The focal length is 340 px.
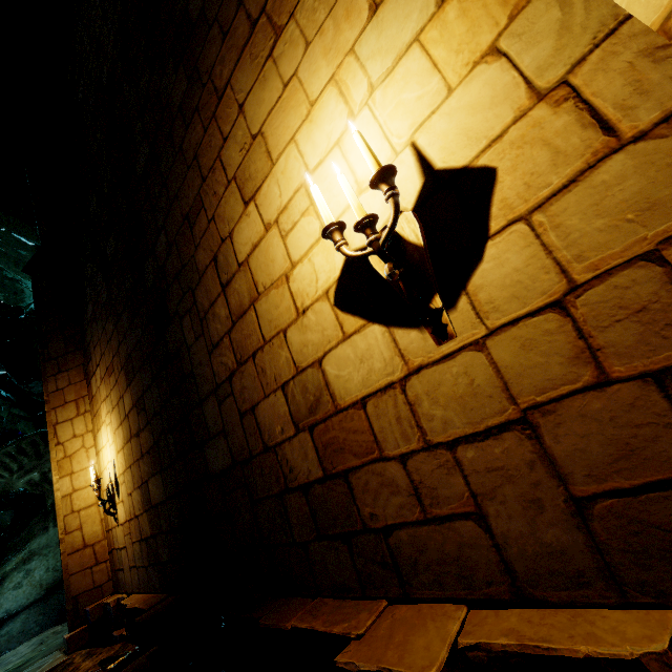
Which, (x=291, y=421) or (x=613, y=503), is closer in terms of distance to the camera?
(x=613, y=503)

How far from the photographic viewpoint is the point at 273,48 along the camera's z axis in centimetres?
226

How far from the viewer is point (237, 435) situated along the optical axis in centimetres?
275

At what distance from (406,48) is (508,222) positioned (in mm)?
1001

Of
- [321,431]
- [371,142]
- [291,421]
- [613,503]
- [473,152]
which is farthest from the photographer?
[291,421]

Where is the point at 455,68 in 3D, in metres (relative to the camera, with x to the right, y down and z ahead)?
(0.50, -1.12, 1.41)

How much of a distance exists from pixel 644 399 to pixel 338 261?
142 centimetres

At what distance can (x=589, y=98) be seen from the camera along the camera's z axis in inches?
43.8

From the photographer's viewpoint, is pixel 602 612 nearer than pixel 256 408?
Yes

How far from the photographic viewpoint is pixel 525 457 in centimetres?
128

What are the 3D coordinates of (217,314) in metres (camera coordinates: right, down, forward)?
(-1.02, -0.19, 2.91)

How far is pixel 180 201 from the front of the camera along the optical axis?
337cm

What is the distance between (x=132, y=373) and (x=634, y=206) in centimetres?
525

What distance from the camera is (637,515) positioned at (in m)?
1.07

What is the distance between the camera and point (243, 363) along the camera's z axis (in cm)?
264

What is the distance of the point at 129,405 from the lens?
477cm

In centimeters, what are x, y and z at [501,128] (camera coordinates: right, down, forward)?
(64, -80, 130)

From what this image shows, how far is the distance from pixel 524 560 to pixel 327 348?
1314mm

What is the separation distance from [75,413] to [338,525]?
6.90m

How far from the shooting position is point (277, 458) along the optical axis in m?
2.38

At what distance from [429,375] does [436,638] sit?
3.44ft

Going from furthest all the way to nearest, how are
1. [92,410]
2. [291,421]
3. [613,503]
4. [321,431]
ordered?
[92,410]
[291,421]
[321,431]
[613,503]

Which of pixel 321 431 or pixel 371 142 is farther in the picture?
pixel 321 431
